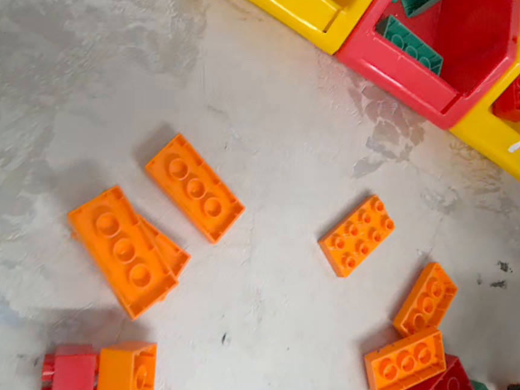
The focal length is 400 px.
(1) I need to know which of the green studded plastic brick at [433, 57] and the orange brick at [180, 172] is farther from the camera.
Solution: The green studded plastic brick
